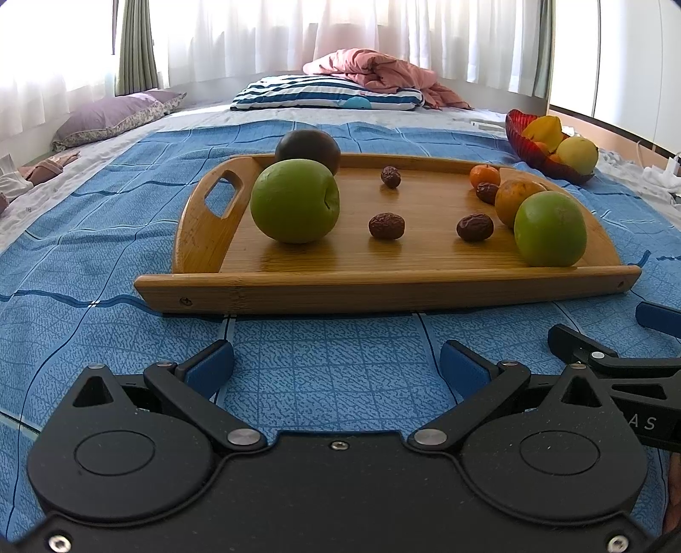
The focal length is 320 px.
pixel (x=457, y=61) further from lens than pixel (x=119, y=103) yes
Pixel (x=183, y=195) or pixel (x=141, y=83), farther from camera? pixel (x=141, y=83)
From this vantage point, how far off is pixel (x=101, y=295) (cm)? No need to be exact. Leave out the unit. 17
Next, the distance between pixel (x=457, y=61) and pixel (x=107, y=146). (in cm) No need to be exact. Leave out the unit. 167
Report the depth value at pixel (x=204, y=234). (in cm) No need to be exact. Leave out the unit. 20
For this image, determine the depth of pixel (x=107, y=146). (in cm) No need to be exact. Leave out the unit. 69
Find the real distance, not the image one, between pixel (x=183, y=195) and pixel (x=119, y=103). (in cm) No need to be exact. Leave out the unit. 115
